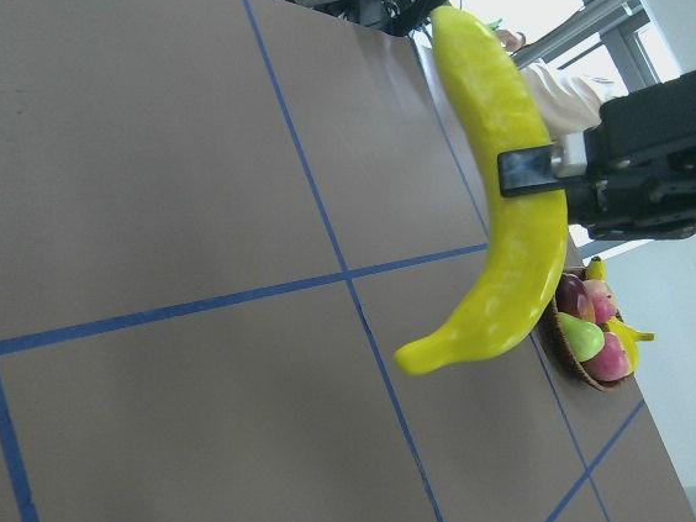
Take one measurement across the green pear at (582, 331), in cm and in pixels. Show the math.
Actual size ≈ 5.2 cm
Edges: (567, 339), (596, 325)
Apparent size = √((596 - 567)² + (339 - 325)²) = 32 px
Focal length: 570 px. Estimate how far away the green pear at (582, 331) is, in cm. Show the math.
Distance from the camera = focal length × actual size / apparent size = 570 × 5.2 / 32 = 92.6 cm
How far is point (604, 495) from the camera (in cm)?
92.6
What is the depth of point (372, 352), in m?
0.654
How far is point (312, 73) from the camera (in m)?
0.773
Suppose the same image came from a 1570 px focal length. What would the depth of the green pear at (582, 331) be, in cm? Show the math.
Distance from the camera = focal length × actual size / apparent size = 1570 × 5.2 / 32 = 255.1 cm
